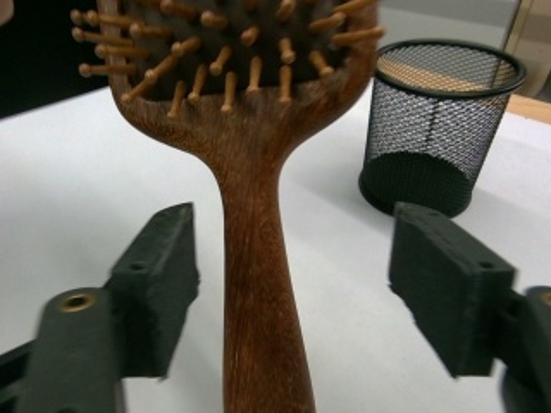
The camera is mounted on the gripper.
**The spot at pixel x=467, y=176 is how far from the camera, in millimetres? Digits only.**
252

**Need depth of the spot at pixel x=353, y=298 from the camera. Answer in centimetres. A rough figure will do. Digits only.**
22

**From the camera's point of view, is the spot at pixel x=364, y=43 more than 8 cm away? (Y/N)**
Y.

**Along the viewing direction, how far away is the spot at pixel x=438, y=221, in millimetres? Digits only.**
89

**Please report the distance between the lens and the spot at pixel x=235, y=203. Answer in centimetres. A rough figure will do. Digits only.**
12

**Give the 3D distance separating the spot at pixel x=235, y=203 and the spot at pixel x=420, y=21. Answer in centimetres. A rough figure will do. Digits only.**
157

